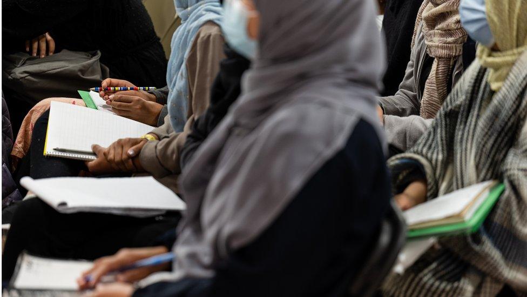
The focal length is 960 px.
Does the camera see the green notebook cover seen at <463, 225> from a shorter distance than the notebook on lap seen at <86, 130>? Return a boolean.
True
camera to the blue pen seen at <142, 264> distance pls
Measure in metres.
1.45 m.
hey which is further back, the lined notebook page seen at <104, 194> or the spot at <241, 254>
The lined notebook page seen at <104, 194>.
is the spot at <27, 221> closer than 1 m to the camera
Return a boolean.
False
